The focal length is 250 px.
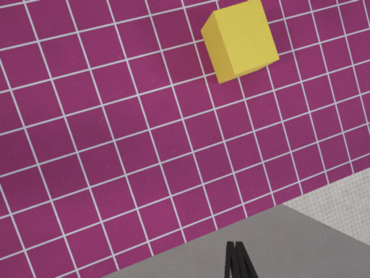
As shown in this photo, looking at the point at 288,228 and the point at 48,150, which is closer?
the point at 48,150

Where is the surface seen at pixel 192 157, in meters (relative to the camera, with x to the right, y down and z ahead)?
(0.009, 0.021, 0.303)

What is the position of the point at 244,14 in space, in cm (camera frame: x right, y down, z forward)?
(6.0, -12.6, 25.8)

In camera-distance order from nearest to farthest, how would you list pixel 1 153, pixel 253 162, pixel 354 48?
pixel 1 153 < pixel 253 162 < pixel 354 48

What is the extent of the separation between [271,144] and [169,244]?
175mm

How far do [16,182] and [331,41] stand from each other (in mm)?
416

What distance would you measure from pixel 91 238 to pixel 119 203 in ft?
0.159

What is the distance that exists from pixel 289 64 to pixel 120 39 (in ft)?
0.689

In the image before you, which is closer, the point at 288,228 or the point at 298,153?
the point at 298,153

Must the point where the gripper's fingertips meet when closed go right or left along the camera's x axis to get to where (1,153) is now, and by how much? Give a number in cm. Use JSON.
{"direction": "left", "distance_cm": 21.3}

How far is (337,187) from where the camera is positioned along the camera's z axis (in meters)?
1.399

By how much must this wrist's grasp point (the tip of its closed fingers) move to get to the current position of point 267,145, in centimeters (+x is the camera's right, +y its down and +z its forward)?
(8.1, -4.4, 20.0)

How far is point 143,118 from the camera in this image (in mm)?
290

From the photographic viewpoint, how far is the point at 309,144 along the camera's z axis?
33.3cm

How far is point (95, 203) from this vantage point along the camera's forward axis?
282 millimetres

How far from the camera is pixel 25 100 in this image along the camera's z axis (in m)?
0.266

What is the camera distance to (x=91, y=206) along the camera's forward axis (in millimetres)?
281

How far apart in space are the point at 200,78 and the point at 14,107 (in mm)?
203

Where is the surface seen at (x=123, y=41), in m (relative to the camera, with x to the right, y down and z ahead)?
(-0.069, -0.109, 0.284)

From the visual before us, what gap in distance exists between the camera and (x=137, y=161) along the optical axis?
0.952ft

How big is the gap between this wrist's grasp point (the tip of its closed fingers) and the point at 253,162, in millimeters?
207

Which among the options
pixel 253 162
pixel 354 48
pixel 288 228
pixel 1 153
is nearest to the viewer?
pixel 1 153

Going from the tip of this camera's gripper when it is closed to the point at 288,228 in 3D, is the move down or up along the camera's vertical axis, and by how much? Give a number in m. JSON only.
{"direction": "down", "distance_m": 0.242}

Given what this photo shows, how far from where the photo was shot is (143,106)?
0.951 ft

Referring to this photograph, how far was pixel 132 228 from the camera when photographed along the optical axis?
0.291 meters

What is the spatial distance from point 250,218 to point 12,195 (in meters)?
0.872
